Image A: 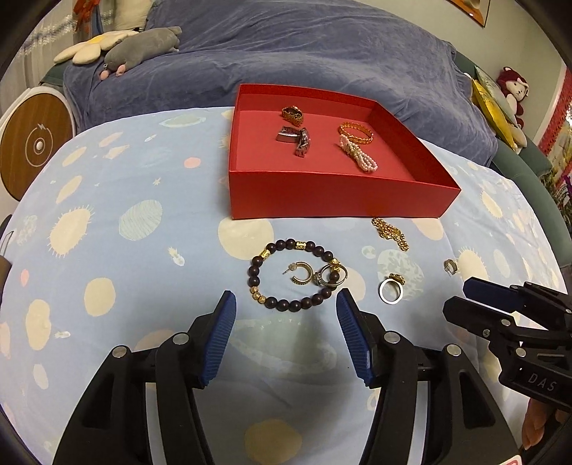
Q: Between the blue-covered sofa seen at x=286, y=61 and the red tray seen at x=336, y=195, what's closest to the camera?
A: The red tray.
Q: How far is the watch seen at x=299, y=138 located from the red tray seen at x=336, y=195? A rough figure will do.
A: Around 5 inches.
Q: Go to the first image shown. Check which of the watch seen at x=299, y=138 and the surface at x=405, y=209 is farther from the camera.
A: The watch seen at x=299, y=138.
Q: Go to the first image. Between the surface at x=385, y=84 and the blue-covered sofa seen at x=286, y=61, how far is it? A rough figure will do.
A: Around 16 inches.
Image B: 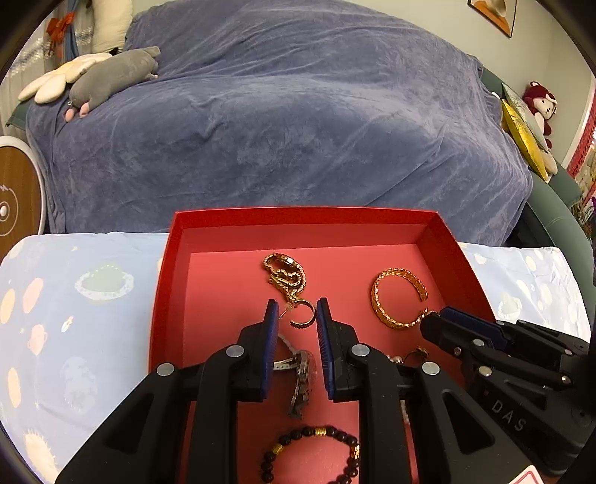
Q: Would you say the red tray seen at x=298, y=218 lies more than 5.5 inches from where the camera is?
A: Yes.
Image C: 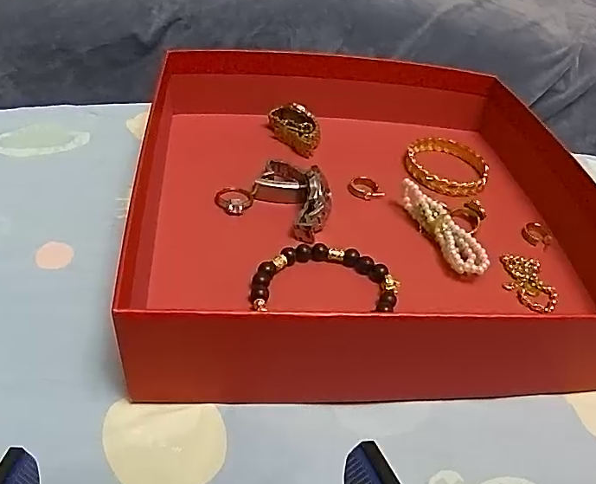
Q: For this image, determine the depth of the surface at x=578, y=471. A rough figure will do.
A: Around 7 inches.
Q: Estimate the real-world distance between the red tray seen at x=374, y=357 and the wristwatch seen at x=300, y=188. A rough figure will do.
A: Around 5 inches.
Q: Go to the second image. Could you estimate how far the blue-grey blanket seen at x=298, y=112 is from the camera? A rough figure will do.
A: Around 21 inches.
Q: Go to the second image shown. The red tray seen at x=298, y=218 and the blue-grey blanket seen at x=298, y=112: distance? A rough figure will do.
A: Around 19 inches.
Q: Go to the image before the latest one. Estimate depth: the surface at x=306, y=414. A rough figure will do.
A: Around 5 inches.
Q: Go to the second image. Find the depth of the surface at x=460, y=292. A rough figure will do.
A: Around 7 inches.
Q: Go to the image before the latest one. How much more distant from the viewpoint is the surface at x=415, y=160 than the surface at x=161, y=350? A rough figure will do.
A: Around 20 inches.
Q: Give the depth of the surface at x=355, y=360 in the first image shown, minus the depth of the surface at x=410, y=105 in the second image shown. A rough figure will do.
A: -23 inches.
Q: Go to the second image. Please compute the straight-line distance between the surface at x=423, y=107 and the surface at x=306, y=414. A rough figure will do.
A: Around 40 inches.
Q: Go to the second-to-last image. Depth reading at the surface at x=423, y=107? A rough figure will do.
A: Around 27 inches.
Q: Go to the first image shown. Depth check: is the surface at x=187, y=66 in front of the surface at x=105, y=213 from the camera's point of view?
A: No.
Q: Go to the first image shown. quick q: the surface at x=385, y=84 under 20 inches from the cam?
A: No.
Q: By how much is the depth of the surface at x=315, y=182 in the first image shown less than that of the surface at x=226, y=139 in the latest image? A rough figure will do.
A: 7 inches.
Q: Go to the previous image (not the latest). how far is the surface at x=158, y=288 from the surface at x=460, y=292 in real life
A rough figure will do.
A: Around 9 inches.
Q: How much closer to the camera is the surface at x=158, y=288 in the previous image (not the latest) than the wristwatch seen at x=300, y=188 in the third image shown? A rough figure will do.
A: 7 inches.
